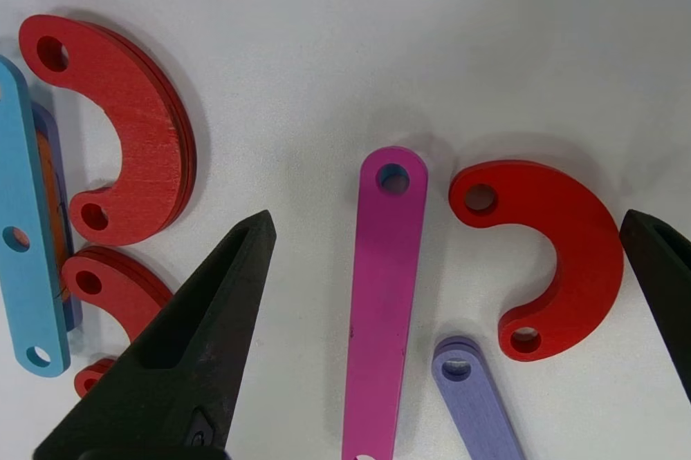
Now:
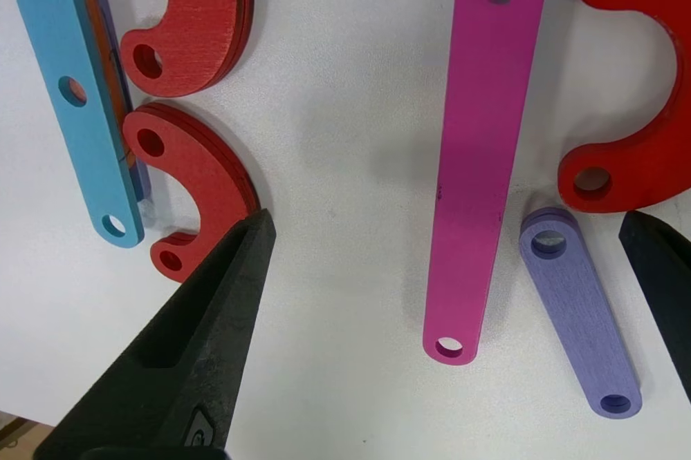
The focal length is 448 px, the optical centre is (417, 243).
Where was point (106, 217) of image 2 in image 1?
[32, 348]
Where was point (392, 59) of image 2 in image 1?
[312, 222]
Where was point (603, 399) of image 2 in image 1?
out of view
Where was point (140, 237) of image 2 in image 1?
[65, 366]
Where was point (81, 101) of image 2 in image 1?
[24, 246]
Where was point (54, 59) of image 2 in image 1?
[2, 212]
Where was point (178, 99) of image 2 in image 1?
[120, 248]
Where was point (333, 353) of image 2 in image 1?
out of view
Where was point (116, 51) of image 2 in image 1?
[64, 206]
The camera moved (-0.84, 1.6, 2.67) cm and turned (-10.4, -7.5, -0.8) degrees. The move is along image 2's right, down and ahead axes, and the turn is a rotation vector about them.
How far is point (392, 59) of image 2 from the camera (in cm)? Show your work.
Same point in image 1: (312, 222)
Lens distortion: small
Without the rotation = (312, 222) rotated by (10.4, 7.5, 0.8) degrees = (372, 139)
Parallax in y = 139 - 59 = 80 px
Pixels from centre = 139 - 243 = -104 px
Depth = (focal length * move down - pixels from centre * move ahead) / parallax = (448 * 1.6 - (-104) * 2.67) / 80 = (716.8 - (-277.68)) / 80 = 994.48 / 80 = 12.4 cm
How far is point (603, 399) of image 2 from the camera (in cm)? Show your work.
Same point in image 1: out of view, so can't triangulate
Depth ~ 16.6 cm
